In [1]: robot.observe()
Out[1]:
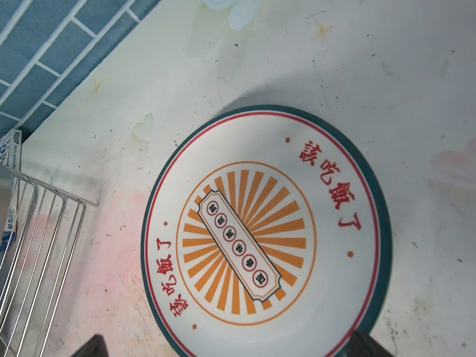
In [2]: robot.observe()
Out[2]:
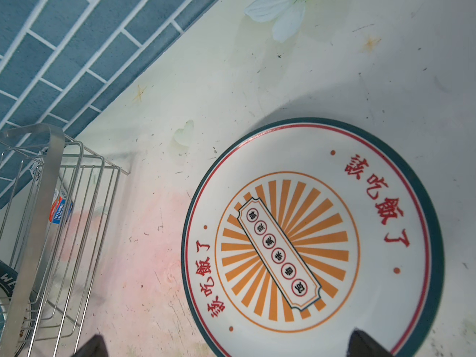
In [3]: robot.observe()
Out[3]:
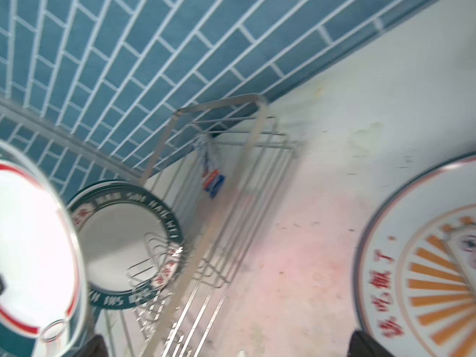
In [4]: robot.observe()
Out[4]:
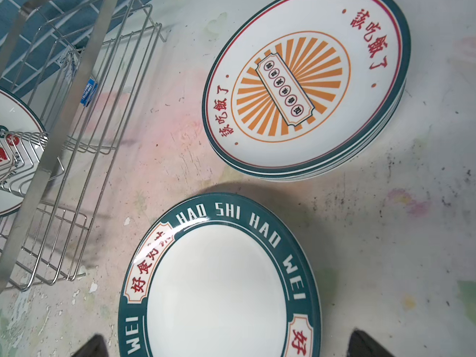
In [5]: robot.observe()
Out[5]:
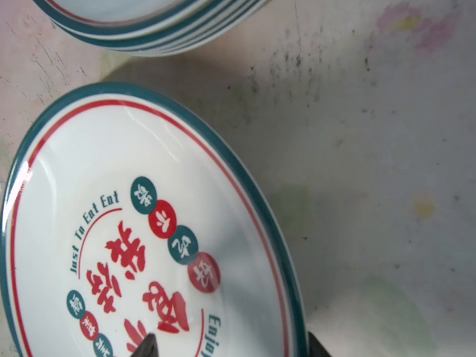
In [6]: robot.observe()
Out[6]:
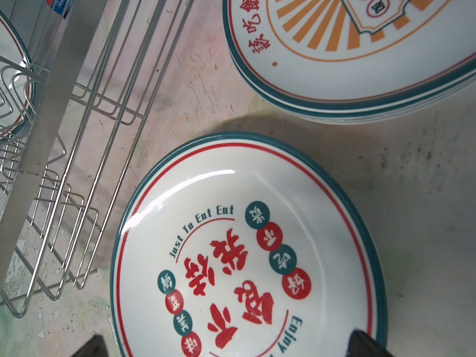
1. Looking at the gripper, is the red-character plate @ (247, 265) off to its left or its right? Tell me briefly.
Easy: right.
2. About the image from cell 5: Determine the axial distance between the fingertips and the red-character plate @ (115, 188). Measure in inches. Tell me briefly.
Something like 2.7 inches.
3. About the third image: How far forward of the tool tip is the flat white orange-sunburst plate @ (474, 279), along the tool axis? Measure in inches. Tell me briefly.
Approximately 2.4 inches.
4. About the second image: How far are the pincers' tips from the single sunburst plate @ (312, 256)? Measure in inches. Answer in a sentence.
I estimate 4.0 inches.
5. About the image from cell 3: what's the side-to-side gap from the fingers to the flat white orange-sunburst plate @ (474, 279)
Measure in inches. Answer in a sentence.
It comes to 6.5 inches to the right.
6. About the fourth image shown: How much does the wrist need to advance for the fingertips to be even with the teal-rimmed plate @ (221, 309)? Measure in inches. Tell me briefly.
Close to 4.3 inches.
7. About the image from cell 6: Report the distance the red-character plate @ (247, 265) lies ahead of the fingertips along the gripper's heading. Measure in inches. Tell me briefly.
The red-character plate @ (247, 265): 3.1 inches.
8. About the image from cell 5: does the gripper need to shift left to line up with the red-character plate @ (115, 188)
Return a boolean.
True
